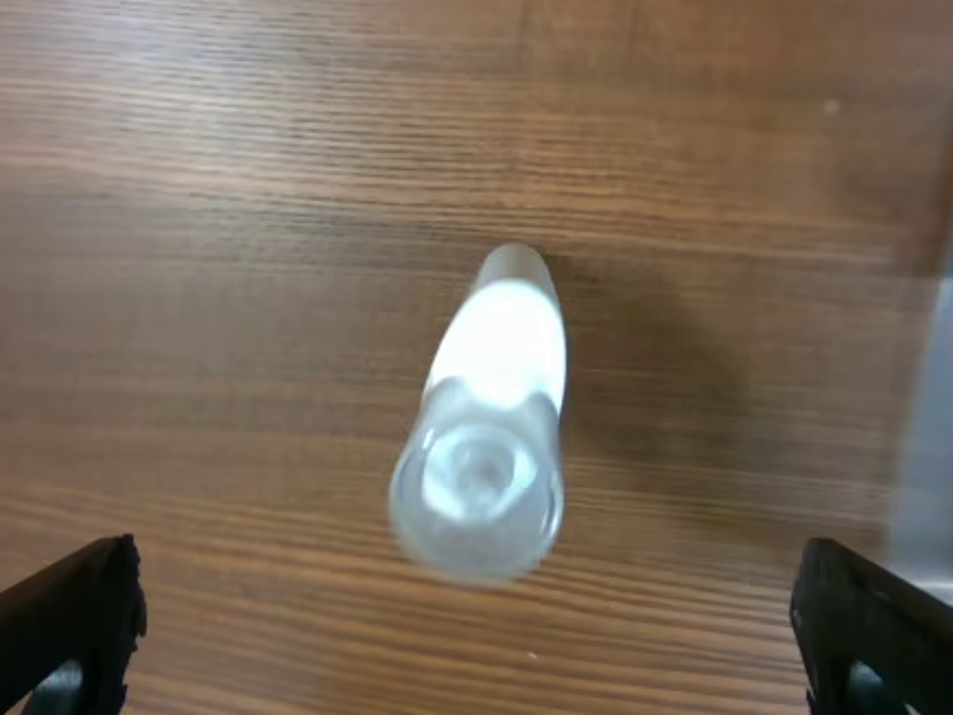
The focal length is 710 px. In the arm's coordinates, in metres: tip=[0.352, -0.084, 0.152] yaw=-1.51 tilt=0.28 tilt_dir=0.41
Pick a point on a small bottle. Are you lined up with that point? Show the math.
Small bottle: at (477, 477)
Going straight down, the gripper lands at: (481, 500)
Offset right in the image ≈ -0.001 m
Offset up in the image ≈ 0.003 m
Image right, in the arm's axes = (cos(yaw), sin(yaw)) = (cos(-1.51), sin(-1.51)) = (0.061, -0.998)
Image up, in the arm's axes = (-sin(yaw), cos(yaw)) = (0.998, 0.061)
Move = offset right × image right + offset up × image up = -0.001 × (0.061, -0.998) + 0.003 × (0.998, 0.061) = (0.003, 0.001) m
Target = tip + move = (0.352, -0.084) + (0.003, 0.001) = (0.355, -0.083) m
Length of the move = √(0.003² + 0.001²) = 0.003 m
Lined up (within 0.02 m)? 0.003 < 0.02, so yes
